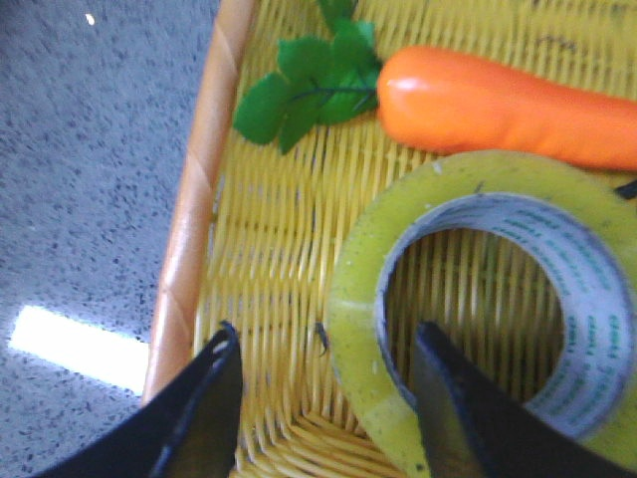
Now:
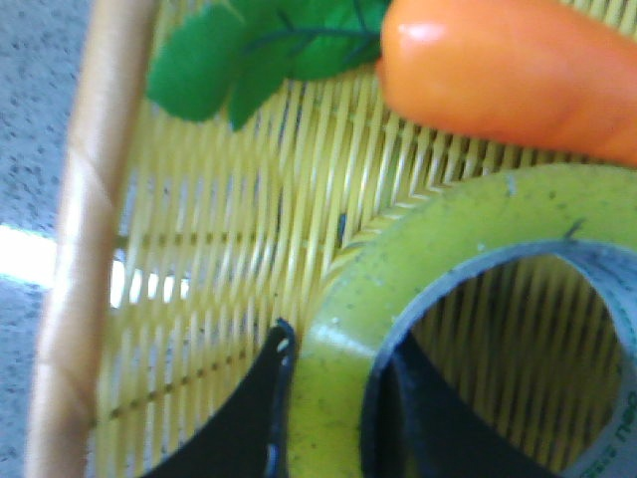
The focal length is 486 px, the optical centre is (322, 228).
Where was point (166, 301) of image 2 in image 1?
[239, 268]
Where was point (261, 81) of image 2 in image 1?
[299, 122]
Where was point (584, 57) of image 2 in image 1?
[512, 91]
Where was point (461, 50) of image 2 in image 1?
[429, 93]
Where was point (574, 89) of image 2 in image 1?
[509, 112]
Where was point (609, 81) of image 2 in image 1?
[532, 106]
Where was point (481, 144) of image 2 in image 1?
hidden
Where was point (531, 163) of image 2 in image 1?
hidden
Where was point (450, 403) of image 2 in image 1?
on the gripper
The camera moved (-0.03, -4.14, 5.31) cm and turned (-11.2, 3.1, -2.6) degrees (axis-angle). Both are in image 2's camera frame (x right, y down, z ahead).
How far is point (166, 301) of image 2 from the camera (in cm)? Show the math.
In image 1: (239, 268)
Lens distortion: small
Corrected for the turn = (239, 268) rotated by (11.2, -3.1, 2.6) degrees = (212, 168)
Shift in y = 168 − 301 = -133 px
Pixels from centre = 168 − 228 = -60 px
Depth = (focal length × move down − pixels from centre × move ahead) / shift = (486 × (-4.14) − (-60) × 5.31) / (-133) = (-2012.04 − (-318.6)) / (-133) = -1693.44 / (-133) = 12.7 cm
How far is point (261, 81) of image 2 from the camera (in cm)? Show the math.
In image 1: (299, 122)
Lens distortion: small
Corrected for the turn = (299, 122) rotated by (11.2, -3.1, 2.6) degrees = (278, 14)
Shift in y = 14 − 81 = -67 px
Pixels from centre = 14 − 228 = -214 px
Depth = (focal length × move down − pixels from centre × move ahead) / shift = (486 × (-4.14) − (-214) × 5.31) / (-67) = (-2012.04 − (-1136.34)) / (-67) = -875.7 / (-67) = 13.1 cm
